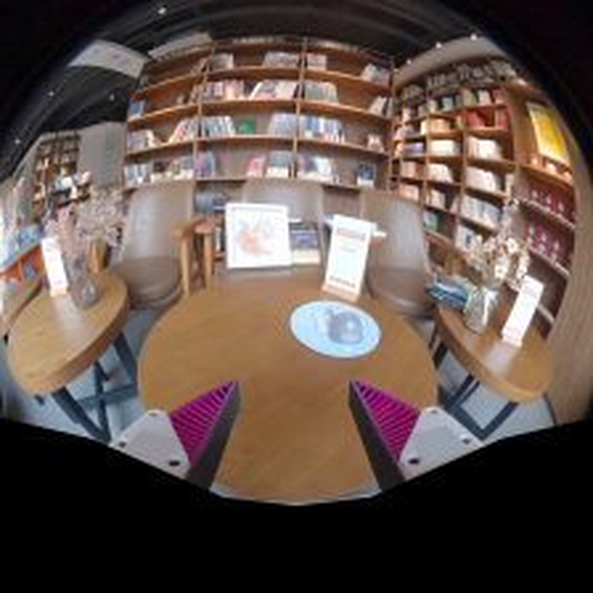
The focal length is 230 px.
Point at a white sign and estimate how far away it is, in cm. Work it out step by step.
Pixel: (348, 250)
Endpoints: (329, 253), (363, 260)
Span in pixels = sqrt((363 - 329)^2 + (260 - 253)^2) = 35 px
True span ≈ 9.3 cm
Distance = focal length * true span / span in pixels = 230 * 9.3 / 35 = 61.1 cm
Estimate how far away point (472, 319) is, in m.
0.53
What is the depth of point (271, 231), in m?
1.01
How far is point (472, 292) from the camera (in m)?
0.68
